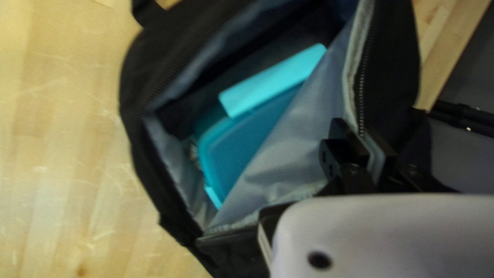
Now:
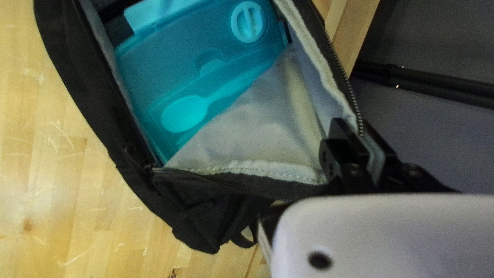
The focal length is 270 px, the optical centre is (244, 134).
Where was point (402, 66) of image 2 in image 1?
[477, 108]
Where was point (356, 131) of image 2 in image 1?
on the gripper
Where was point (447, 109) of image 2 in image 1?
out of view
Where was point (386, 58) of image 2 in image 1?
[456, 98]
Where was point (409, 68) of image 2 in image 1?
[486, 112]
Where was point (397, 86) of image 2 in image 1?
[469, 129]
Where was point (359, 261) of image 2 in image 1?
on the gripper
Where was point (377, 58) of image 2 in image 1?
[445, 96]
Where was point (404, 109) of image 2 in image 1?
[477, 156]
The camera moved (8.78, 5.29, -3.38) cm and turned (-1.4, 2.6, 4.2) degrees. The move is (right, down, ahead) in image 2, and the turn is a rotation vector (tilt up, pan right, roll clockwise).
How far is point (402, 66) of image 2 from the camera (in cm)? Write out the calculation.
In image 1: (477, 108)
Lens distortion: small
Corrected for the turn = (477, 108) rotated by (1.4, -2.6, -4.2) degrees = (455, 86)
Disparity in x = 455 − 402 = 53 px
Pixels from centre = 455 − 244 = 211 px
Depth = (focal length × move right − pixels from centre × move ahead) ÷ disparity = (270 × 8.78 − 211 × (-3.38)) ÷ 53 = (2370.6 − (-713.18)) ÷ 53 = 3083.78 ÷ 53 = 58.2 cm
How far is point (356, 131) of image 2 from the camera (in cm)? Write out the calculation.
In image 1: it moves with the camera, so can't triangulate
Estimated depth ≈ 13.6 cm
